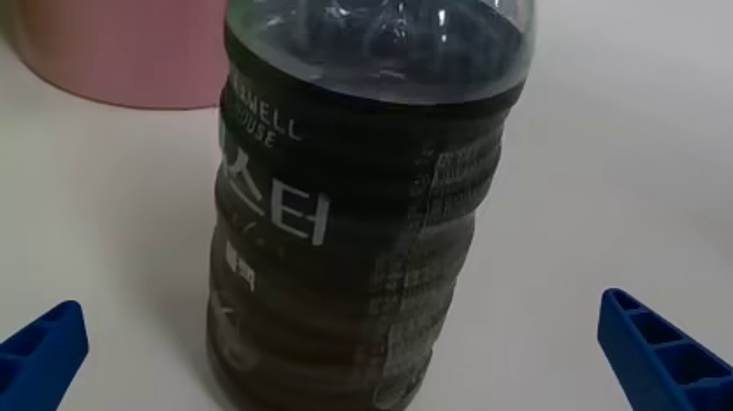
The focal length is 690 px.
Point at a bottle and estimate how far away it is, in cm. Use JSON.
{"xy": [377, 53], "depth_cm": 12.8}
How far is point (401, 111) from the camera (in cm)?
13.0
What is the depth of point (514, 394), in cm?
21.7
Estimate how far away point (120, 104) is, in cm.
31.9
